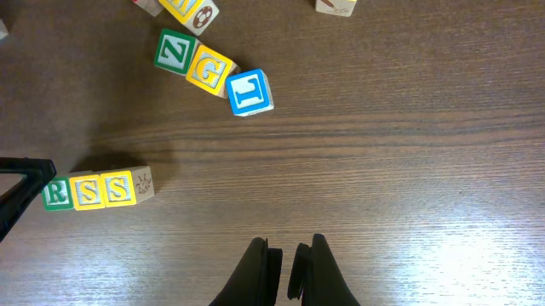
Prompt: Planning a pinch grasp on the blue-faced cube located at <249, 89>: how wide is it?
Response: 33 mm

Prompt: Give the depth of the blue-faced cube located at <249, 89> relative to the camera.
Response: 217 mm

